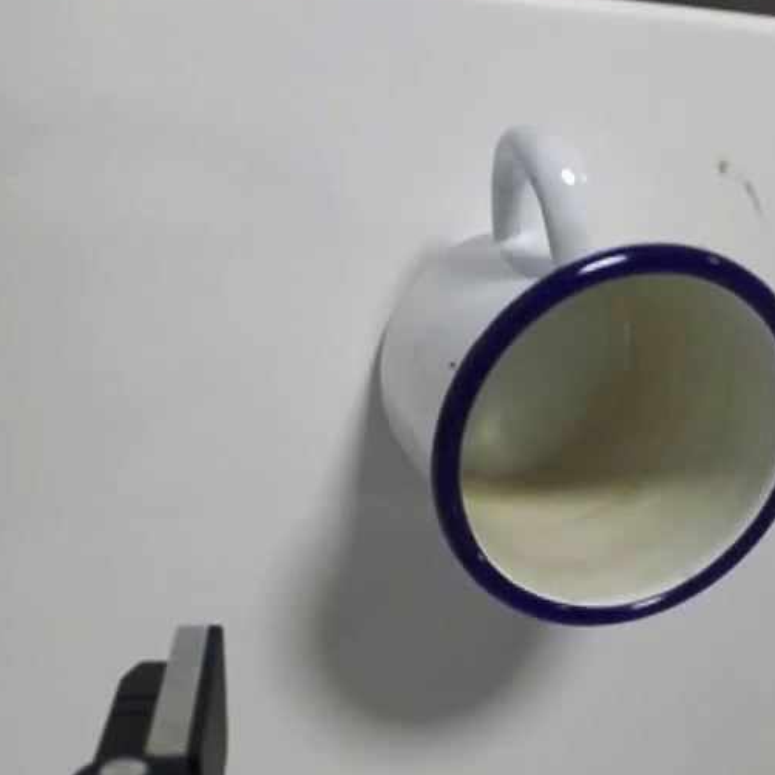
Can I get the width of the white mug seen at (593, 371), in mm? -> 112 mm
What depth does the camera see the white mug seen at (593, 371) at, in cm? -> 30.9 cm
